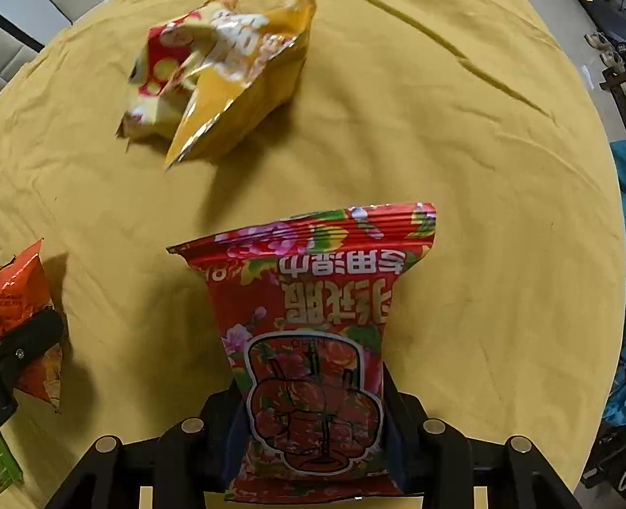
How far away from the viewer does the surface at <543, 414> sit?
Close to 102 millimeters.
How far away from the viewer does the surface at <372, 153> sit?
Close to 123 millimeters.
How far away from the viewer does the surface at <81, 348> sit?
Close to 117 millimeters.
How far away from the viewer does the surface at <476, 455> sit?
Close to 61 millimeters.
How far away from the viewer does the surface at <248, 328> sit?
Close to 82 millimeters.
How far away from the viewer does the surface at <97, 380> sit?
Close to 117 millimeters.
